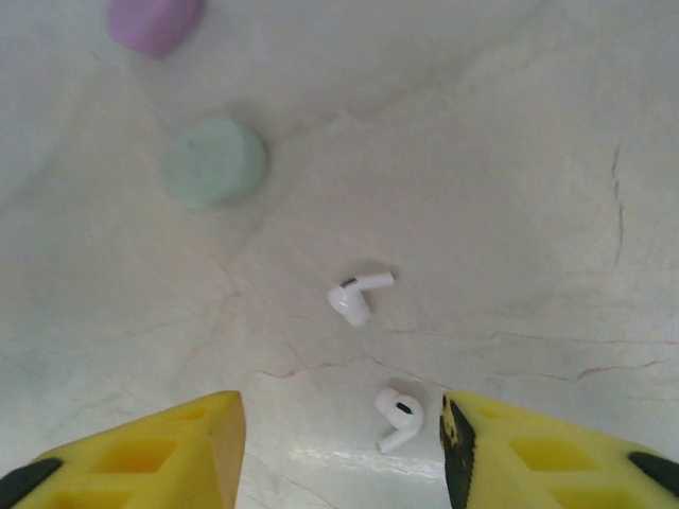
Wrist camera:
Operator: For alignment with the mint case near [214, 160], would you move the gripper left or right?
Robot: left
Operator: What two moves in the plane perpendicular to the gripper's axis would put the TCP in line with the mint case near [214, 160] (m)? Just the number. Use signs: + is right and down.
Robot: (-0.062, -0.023)
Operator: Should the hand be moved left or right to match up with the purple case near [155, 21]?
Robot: left
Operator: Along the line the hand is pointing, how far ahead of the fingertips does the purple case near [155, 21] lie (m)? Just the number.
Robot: 0.195
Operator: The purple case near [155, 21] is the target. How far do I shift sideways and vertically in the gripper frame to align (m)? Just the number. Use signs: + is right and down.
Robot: (-0.102, -0.088)
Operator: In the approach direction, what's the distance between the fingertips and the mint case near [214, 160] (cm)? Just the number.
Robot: 14.0
